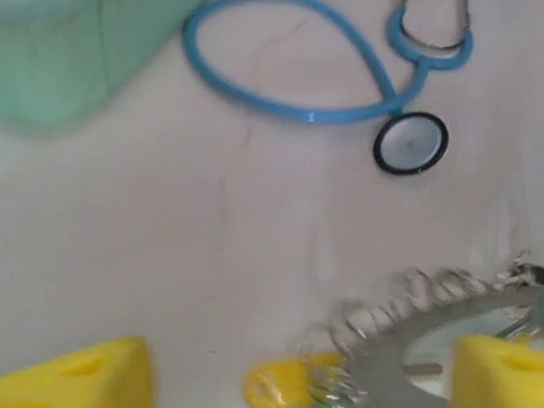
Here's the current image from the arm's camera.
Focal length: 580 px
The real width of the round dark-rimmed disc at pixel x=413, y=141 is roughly 4.5 centimetres.
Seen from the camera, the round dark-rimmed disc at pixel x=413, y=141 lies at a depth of 35.6 centimetres.
